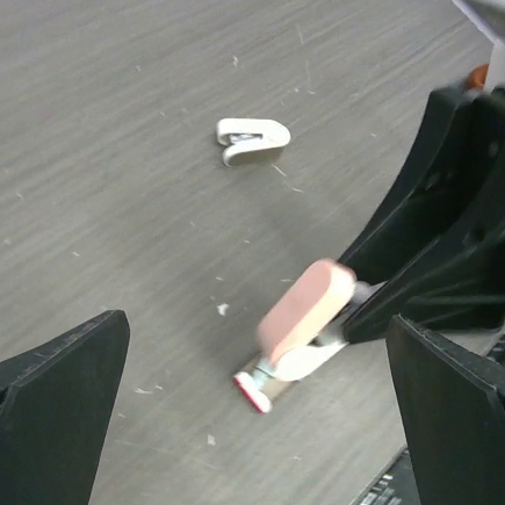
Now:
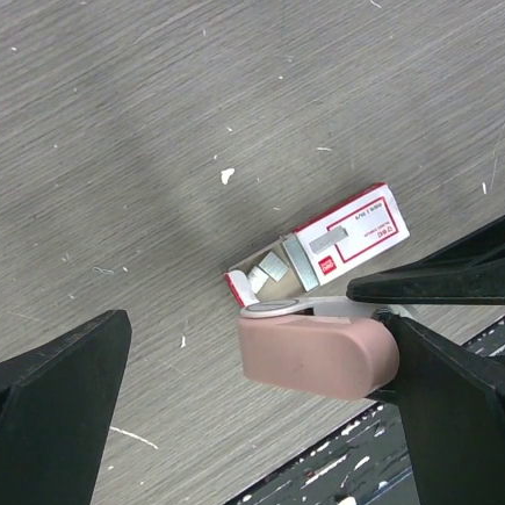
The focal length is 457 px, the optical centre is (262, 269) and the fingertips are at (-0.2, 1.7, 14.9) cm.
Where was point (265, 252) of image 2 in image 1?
[260, 358]
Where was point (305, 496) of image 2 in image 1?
out of view
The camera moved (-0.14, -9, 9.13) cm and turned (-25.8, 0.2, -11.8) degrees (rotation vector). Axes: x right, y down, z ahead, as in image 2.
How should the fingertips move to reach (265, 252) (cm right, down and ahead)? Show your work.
Match in image 1: (260, 358)
Lens distortion: small
Corrected for the turn = (260, 358) rotated by (25.8, -0.2, 11.8) degrees = (262, 147)
Parallax in y = 147 − 252 = -105 px
Pixels from centre = 147 − 269 = -122 px
Depth = (focal length × move down − pixels from centre × move ahead) ÷ parallax = (457 × (-9) − (-122) × 9.13) ÷ (-105) = (-4113 − (-1113.86)) ÷ (-105) = -2999.14 ÷ (-105) = 28.6 cm
Right of the camera = (x − centre x) × depth ÷ focal length = (265 − 262) × 28.6 ÷ 457 = 0.2 cm
Down from the camera = (y − centre y) × depth ÷ focal length = (252 − 269) × 28.6 ÷ 457 = -1.1 cm
From the fingertips = (right, down, depth) − fingertips = (0.2, -1.1, 28.6) − (-0.2, 1.7, 14.9) = (0.4, -2.8, 13.7) cm
Is that point where the fingertips would close? no
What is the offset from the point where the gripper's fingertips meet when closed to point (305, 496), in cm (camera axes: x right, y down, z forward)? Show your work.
Match in image 1: out of view, so can't triangulate
Depth by eye ≈ 32.5 cm
Right of the camera ≈ 3.1 cm
Down from the camera ≈ 16.3 cm
From the fingertips = (right, down, depth) − fingertips = (3.1, 16.3, 32.5) − (-0.2, 1.7, 14.9) = (3.3, 14.6, 17.6) cm
Is that point where the fingertips would close? no
